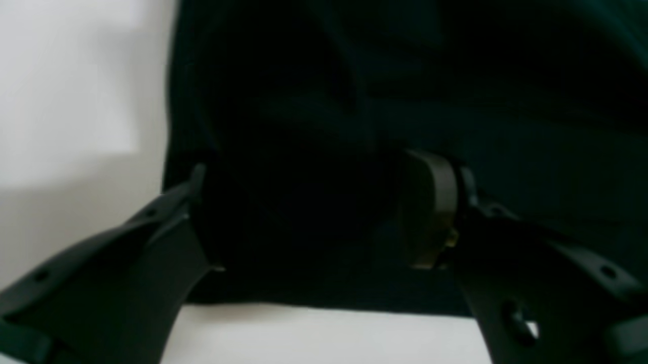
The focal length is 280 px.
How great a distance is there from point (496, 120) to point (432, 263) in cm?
7.3

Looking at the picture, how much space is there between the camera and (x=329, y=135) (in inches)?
4.42

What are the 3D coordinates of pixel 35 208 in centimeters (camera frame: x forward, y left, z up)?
(14.1, 15.4, -1.2)

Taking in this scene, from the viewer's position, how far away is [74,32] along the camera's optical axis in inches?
5.11

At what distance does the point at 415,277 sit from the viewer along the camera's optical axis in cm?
12.1

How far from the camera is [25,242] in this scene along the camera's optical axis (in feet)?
0.473

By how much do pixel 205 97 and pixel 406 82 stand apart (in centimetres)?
8.4

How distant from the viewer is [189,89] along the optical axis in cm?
11.2

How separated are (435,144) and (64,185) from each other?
18.4cm

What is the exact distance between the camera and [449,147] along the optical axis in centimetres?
12.0

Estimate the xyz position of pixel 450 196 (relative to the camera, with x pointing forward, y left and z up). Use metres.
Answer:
(0.079, -0.035, -0.003)

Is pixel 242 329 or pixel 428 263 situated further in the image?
pixel 242 329

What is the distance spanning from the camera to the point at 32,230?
143 mm

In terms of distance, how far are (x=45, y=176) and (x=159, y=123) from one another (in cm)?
6.8

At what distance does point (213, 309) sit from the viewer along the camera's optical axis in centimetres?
14.5

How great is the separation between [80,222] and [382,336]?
0.167m

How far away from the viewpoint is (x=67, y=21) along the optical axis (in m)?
0.129

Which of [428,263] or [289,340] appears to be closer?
[428,263]

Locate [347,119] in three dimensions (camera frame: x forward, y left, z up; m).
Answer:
(0.113, -0.007, 0.027)

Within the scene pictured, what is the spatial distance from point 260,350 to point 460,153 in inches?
5.57
